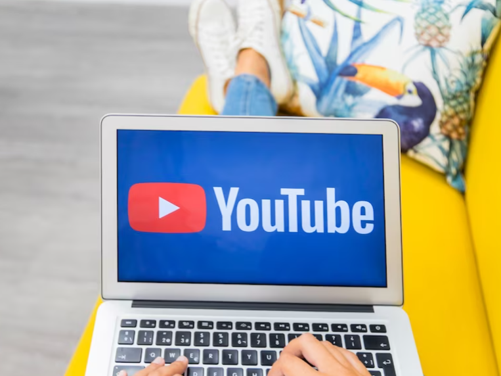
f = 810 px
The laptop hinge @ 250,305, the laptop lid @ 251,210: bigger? laptop lid
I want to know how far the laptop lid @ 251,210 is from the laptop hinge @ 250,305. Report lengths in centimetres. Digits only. 10.6
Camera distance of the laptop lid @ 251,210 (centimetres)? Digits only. 88.3
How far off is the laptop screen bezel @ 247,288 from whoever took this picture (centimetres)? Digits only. 88.7
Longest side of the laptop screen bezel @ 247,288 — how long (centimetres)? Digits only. 32.4
